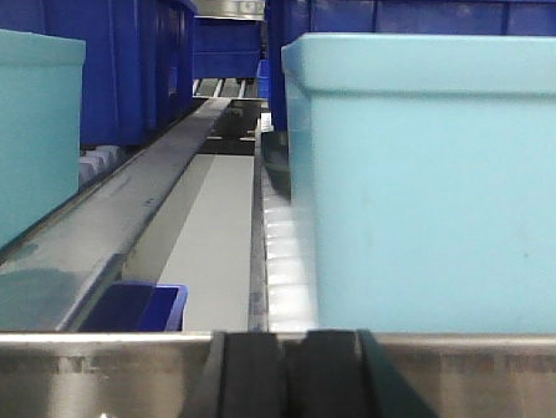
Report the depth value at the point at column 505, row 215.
Approx. 22.9 centimetres.

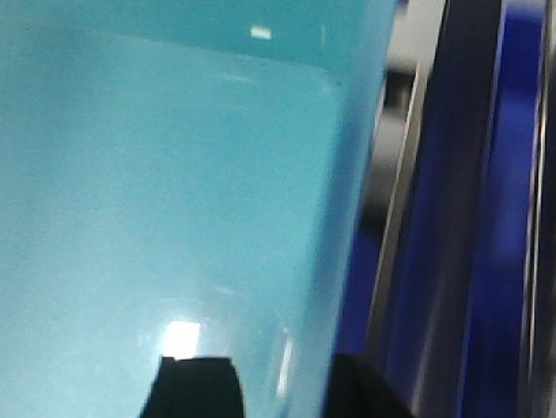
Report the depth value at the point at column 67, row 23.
Approx. 22.4 centimetres.

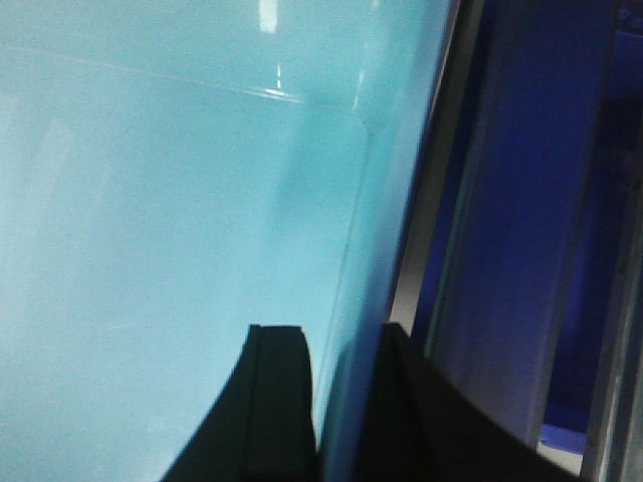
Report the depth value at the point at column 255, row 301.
Approx. 19.5 centimetres.

